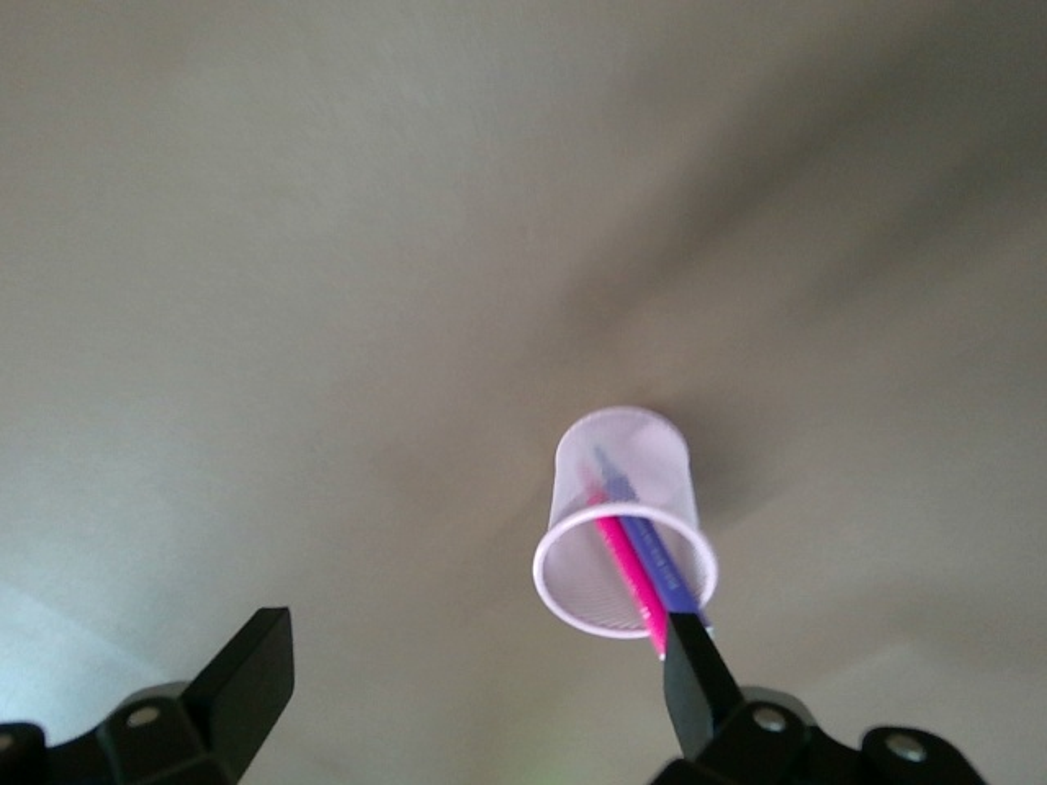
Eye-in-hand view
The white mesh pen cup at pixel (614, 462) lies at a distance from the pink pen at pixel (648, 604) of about seven centimetres.
